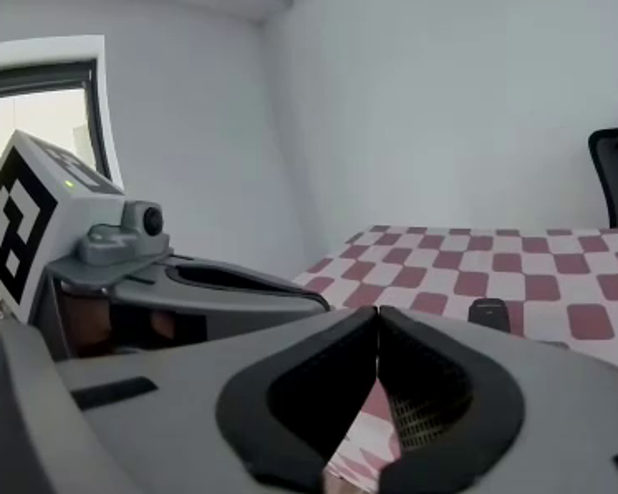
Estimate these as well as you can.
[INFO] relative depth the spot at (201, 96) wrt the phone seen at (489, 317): 93.5 centimetres
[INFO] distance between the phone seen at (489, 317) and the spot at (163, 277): 36.2 centimetres
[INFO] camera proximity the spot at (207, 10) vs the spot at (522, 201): the spot at (522, 201)
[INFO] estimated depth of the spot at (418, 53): 86.1 centimetres
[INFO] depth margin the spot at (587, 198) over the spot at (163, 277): 52.6 centimetres
